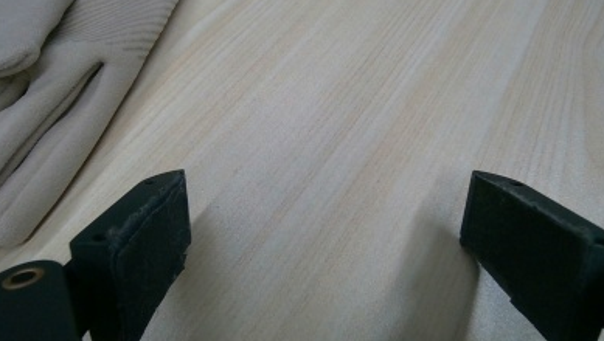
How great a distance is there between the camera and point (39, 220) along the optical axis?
0.10 m

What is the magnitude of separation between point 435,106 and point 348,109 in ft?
0.11

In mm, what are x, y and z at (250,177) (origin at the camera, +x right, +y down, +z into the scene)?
(-17, 2, 112)

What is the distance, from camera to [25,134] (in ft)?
0.32

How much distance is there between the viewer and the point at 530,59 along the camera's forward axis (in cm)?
13.9

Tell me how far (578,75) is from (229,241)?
0.490 feet

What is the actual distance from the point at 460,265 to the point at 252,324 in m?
0.06

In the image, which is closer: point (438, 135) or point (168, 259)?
point (168, 259)

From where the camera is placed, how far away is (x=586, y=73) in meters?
0.14

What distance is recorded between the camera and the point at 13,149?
9.6cm

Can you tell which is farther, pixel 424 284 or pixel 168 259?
pixel 424 284

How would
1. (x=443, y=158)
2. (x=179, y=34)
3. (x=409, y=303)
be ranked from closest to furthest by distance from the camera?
(x=409, y=303) → (x=443, y=158) → (x=179, y=34)

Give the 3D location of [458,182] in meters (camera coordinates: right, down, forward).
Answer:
(0.052, 0.004, 0.112)

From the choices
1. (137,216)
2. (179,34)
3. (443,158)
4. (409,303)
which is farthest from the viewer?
(179,34)

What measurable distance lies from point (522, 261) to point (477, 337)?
32 mm

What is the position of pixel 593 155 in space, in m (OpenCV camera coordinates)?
(0.102, -0.005, 0.118)

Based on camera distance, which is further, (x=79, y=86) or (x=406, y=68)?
(x=406, y=68)

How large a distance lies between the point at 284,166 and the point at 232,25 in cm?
7.4

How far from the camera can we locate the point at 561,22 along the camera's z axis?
5.88 inches

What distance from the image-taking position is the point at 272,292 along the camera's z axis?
0.10m

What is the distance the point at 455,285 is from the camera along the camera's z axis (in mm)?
97

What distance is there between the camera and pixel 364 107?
0.13m

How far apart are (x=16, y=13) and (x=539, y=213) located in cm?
15.8
